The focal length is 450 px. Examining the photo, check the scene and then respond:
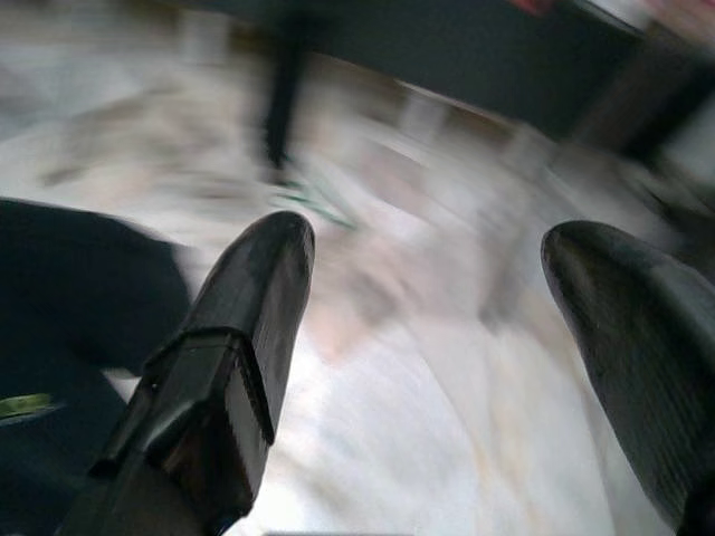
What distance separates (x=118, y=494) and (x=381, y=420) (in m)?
0.867

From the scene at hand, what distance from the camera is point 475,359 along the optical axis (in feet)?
3.324

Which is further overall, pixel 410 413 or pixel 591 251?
pixel 410 413

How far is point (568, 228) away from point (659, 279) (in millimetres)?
30

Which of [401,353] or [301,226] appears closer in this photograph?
[301,226]

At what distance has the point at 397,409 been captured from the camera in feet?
2.957

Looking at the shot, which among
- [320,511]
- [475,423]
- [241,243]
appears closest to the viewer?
[241,243]

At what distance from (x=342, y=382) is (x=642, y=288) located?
866mm

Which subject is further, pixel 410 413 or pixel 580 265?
pixel 410 413

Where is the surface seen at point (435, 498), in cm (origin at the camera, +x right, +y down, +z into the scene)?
(14.4, 44.2, 83.4)

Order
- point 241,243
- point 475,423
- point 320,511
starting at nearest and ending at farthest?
point 241,243
point 320,511
point 475,423

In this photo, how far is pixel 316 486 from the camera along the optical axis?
0.788 metres

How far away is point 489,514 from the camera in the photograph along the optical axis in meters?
0.844

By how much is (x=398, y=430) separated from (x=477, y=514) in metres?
0.209

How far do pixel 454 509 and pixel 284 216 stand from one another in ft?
2.956

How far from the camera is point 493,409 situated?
957mm

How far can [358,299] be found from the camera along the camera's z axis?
101.5 cm

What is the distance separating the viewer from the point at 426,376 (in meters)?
0.955

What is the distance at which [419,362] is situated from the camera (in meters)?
0.971

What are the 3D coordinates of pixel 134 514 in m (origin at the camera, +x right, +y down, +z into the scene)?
(-0.034, 0.038, 0.067)

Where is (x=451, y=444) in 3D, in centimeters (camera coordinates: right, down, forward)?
(18.7, 36.6, 89.4)

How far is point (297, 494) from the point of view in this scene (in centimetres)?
77.5

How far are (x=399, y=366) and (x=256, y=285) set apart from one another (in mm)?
916
